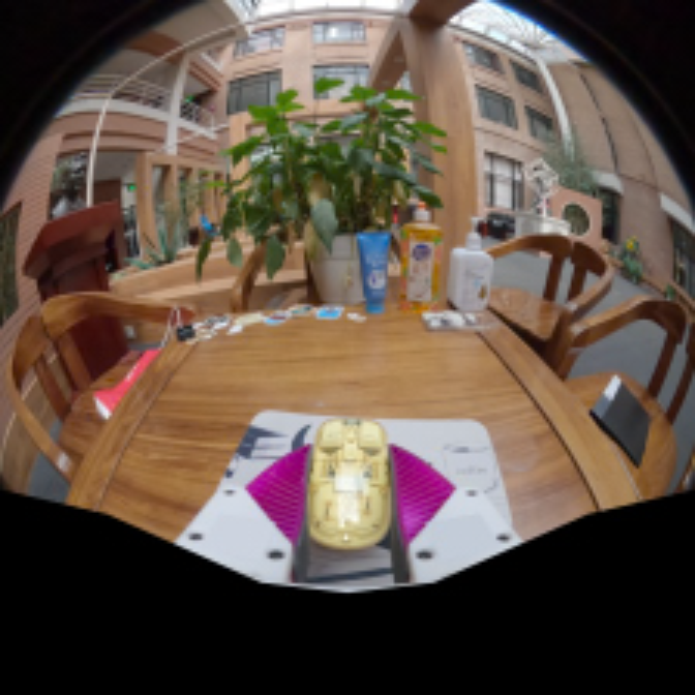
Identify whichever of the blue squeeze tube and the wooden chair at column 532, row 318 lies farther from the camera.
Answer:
the wooden chair
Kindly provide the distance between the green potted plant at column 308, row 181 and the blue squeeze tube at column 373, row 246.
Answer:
492 mm
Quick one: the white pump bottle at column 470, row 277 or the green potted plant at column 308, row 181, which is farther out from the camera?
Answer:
the green potted plant
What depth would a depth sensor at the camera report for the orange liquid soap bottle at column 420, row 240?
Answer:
458 mm
